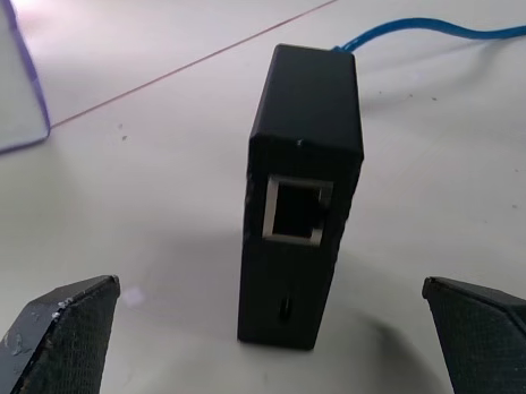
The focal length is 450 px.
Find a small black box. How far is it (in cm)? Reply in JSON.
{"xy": [305, 143], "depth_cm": 7.8}
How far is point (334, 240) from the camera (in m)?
0.089
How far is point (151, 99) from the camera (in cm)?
20.5
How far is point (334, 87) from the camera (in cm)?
9.5
